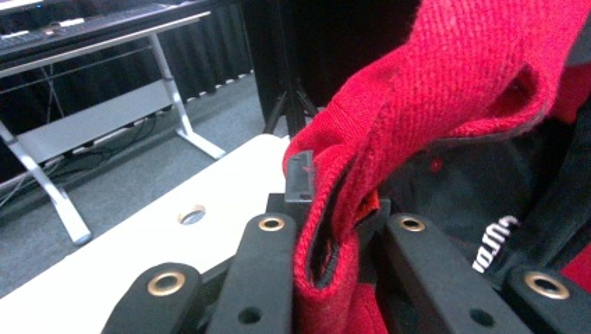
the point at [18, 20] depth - 1.22 m
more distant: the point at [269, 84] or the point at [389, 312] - the point at [269, 84]
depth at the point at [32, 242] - 1.34 m
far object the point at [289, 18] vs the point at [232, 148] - the point at [232, 148]
